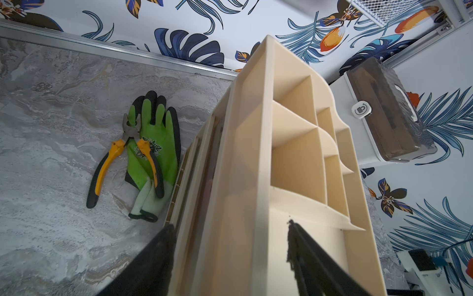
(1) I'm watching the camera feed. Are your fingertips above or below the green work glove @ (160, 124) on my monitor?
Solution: below
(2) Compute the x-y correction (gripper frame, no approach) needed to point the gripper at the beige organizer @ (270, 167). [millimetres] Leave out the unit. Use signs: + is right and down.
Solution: [21, -34]
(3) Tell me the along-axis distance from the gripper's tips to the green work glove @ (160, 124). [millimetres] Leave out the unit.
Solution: 255
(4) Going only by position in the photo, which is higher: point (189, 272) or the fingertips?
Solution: the fingertips
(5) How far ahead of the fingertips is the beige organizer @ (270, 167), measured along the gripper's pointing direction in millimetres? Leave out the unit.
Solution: 14
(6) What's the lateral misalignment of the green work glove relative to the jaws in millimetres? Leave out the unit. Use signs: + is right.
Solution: -149
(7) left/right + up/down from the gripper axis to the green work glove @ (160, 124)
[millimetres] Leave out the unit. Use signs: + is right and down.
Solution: [-149, 40]
